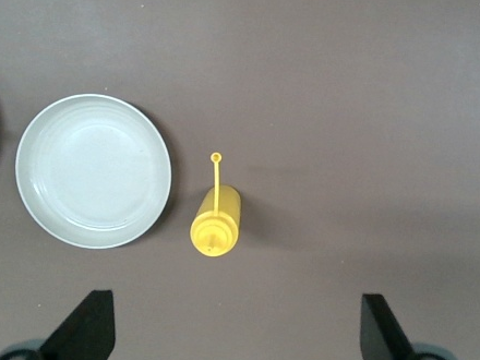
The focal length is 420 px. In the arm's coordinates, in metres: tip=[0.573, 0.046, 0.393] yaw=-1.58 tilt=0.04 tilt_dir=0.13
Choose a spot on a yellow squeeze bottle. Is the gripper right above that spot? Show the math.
Yellow squeeze bottle: at (216, 223)
Where the gripper would land: (259, 171)
Offset right in the picture ≈ -0.040 m
Offset up in the picture ≈ -0.031 m
Picture right, in the arm's axes = (cos(yaw), sin(yaw)) = (cos(-1.58), sin(-1.58)) = (-0.009, -1.000)
Picture up, in the arm's axes = (-sin(yaw), cos(yaw)) = (1.000, -0.009)
Move = offset right × picture right + offset up × picture up = -0.040 × (-0.009, -1.000) + (-0.031) × (1.000, -0.009) = (-0.031, 0.040) m
Target = tip + move = (0.573, 0.046) + (-0.031, 0.040) = (0.542, 0.086) m
Length of the move = √((-0.031)² + 0.040²) = 0.051 m
Lined up (within 0.02 m)? 0.051 ≥ 0.02, so no
